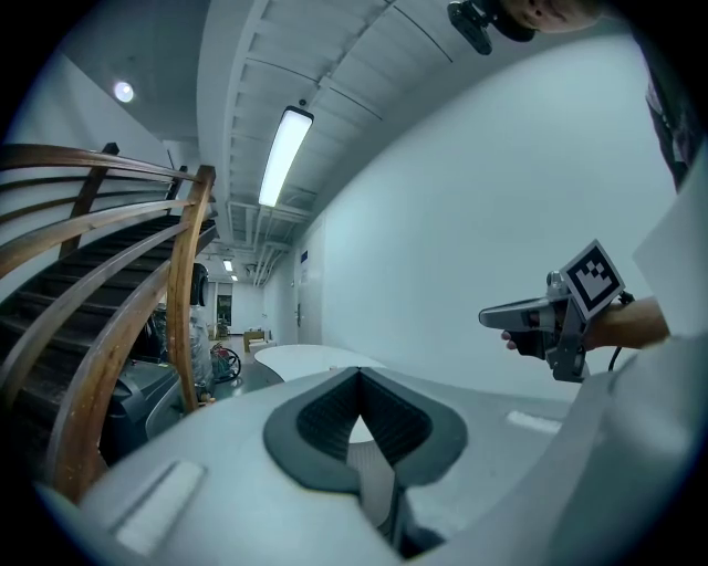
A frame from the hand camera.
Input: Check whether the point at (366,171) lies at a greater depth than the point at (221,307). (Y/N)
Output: N.
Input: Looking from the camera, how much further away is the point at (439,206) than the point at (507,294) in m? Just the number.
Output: 0.221
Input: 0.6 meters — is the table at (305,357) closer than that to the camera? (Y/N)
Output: N.
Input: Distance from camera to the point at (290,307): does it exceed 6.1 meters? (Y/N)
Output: N.
